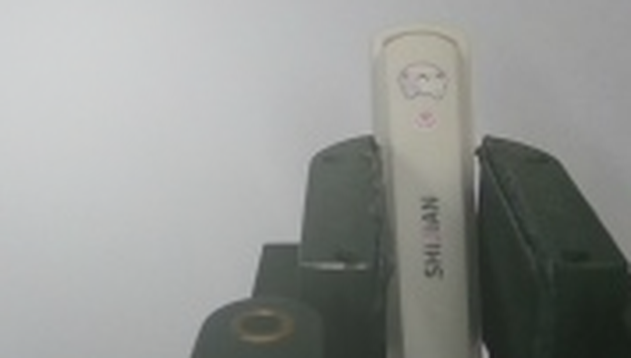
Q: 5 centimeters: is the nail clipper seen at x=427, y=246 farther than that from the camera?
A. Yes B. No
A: A.
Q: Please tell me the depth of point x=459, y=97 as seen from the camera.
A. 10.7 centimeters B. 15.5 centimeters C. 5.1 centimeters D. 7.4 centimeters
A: A.
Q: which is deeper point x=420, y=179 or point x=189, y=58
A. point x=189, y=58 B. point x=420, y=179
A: A.
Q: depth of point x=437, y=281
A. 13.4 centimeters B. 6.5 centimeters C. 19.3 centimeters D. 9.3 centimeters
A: D.
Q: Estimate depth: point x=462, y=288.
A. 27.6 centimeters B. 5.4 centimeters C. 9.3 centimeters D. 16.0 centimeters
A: C.
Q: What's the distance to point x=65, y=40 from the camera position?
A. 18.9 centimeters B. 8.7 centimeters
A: A.
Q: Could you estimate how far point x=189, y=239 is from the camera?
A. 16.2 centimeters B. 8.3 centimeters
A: A.
